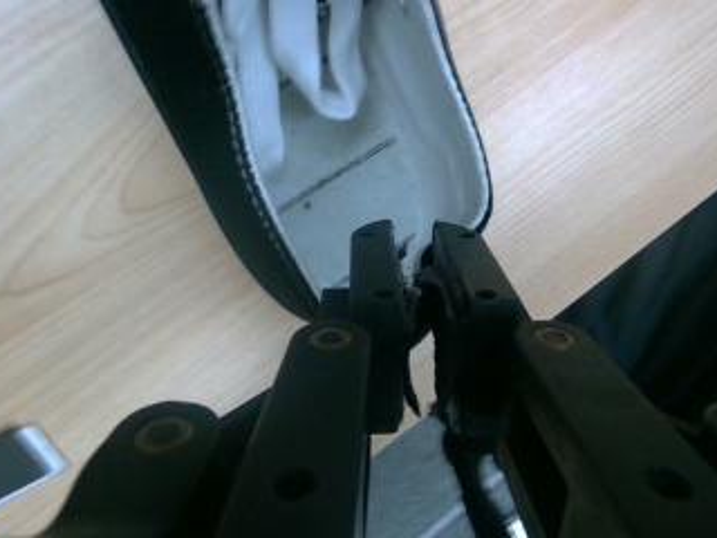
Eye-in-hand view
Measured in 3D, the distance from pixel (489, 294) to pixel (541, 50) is 12.4 cm.
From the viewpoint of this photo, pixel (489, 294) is 8.3 cm away.
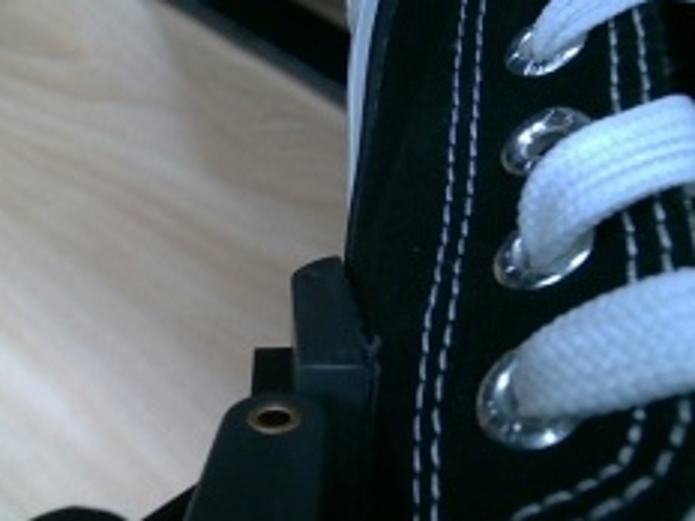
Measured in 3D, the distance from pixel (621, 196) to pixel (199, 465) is 22.5 cm.
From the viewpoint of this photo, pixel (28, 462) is 25.7 cm away.
